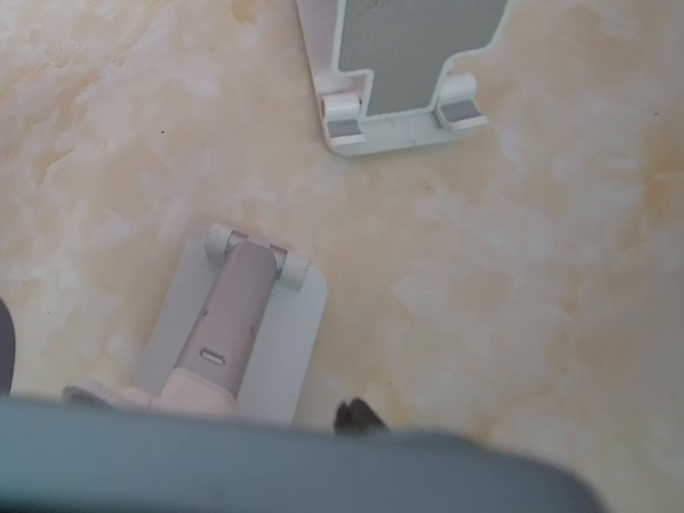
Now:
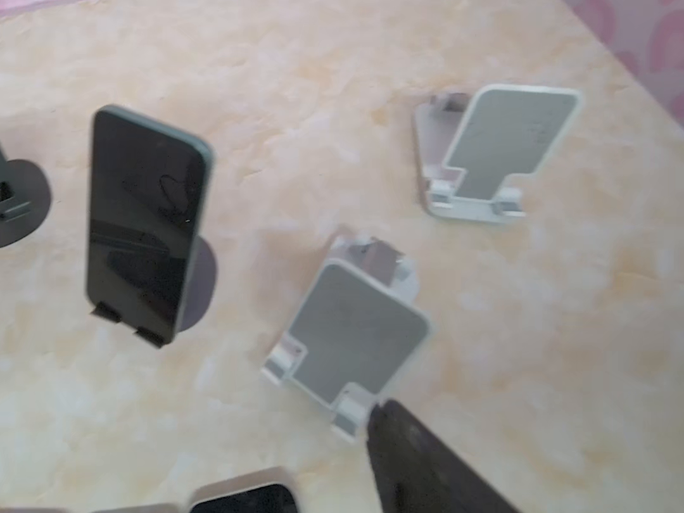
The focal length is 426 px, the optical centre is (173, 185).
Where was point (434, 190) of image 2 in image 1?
[333, 115]
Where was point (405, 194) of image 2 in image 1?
[293, 129]
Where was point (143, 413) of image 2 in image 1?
out of view
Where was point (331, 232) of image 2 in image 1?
[183, 228]
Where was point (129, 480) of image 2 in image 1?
out of view
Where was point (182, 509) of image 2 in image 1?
out of view
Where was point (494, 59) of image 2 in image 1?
out of view
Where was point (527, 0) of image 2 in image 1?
out of view
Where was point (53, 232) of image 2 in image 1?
out of view
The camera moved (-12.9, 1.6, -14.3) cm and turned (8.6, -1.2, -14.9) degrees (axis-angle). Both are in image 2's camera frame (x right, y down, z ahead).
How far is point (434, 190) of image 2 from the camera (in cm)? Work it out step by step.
In image 1: (333, 115)
Lens distortion: small
Without the rotation = (333, 115) rotated by (-8.6, 1.2, 14.9) degrees = (347, 223)
Shift in x = 347 − 434 = -87 px
Pixels from centre = 347 − 173 = 174 px
Depth = (focal length × move right − pixels from centre × move ahead) ÷ shift = (426 × (-12.9) − 174 × (-14.3)) ÷ (-87) = (-5495.4 − (-2488.2)) ÷ (-87) = -3007.2 ÷ (-87) = 34.6 cm
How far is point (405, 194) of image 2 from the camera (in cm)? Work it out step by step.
In image 1: (293, 129)
Lens distortion: small
Without the rotation = (293, 129) rotated by (-8.6, 1.2, 14.9) degrees = (304, 226)
Shift in x = 304 − 405 = -101 px
Pixels from centre = 304 − 173 = 131 px
Depth = (focal length × move right − pixels from centre × move ahead) ÷ shift = (426 × (-12.9) − 131 × (-14.3)) ÷ (-101) = (-5495.4 − (-1873.3)) ÷ (-101) = -3622.1 ÷ (-101) = 35.9 cm
